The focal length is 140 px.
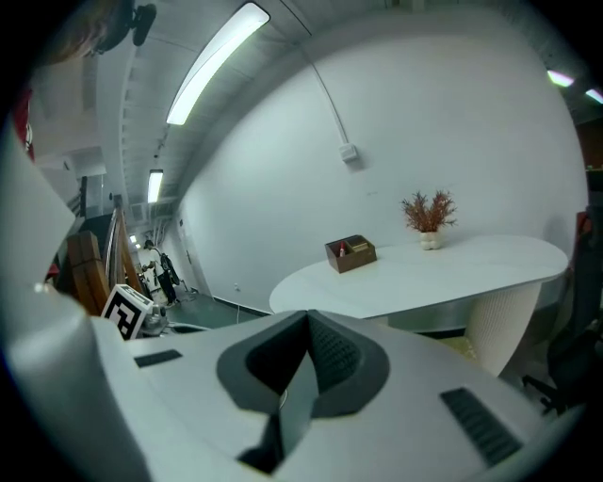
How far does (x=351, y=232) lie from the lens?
0.883 meters

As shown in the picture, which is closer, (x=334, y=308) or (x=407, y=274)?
(x=334, y=308)

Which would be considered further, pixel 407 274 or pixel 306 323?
pixel 407 274

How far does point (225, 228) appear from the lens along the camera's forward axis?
165.5 cm

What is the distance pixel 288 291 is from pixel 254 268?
3.421 feet

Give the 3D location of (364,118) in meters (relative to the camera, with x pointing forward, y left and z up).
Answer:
(0.668, -0.358, 0.726)

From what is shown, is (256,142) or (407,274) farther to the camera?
(256,142)

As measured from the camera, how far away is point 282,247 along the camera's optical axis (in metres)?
1.218

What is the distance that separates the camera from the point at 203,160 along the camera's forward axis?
1718 millimetres

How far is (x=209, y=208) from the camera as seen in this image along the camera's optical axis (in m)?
1.810

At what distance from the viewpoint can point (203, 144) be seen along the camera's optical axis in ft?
5.402

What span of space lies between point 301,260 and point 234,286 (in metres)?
1.346

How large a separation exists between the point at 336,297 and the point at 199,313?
9.693 ft

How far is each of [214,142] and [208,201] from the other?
0.831 metres

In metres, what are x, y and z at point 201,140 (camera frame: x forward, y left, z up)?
(1.671, 1.630, 1.531)

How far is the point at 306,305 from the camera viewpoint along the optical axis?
441 mm

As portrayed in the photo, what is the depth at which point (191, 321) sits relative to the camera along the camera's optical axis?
1838 mm

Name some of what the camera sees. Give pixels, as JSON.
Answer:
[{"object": "table", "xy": [443, 268]}]
